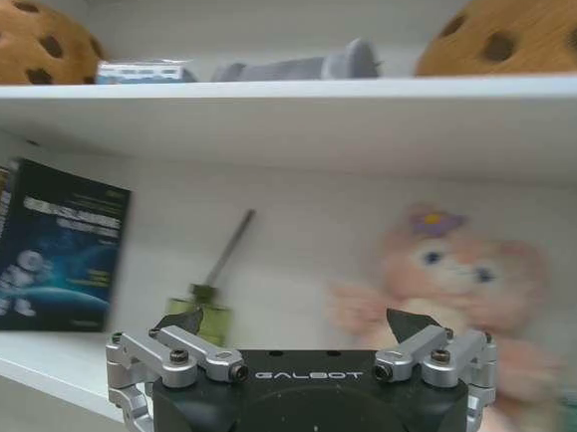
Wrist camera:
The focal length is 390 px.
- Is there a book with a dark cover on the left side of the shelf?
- Yes, there is.
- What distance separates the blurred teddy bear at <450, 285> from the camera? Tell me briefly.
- The blurred teddy bear at <450, 285> lies at roughly 5.2 cm from the camera.
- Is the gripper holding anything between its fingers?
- No, it's empty.
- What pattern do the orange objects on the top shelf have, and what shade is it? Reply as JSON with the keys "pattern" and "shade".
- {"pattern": "spots", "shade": "dark brown"}
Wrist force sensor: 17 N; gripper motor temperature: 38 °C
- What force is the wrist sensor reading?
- The wrist force sensor reads 17 N.
